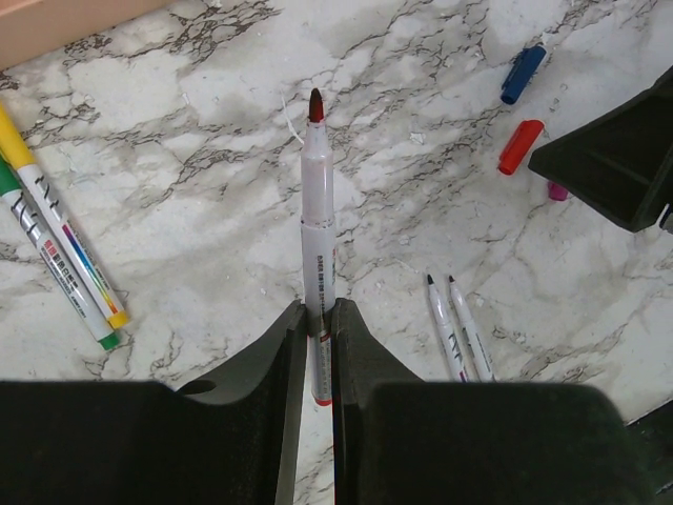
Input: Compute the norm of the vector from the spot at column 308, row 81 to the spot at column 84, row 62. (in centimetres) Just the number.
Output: 12.7
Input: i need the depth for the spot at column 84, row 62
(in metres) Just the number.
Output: 0.228
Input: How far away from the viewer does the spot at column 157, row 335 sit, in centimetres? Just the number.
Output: 24.8
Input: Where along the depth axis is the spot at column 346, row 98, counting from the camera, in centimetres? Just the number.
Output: 26.2
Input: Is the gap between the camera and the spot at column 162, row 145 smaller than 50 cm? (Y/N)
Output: Y
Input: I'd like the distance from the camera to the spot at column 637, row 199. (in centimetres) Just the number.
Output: 19.8
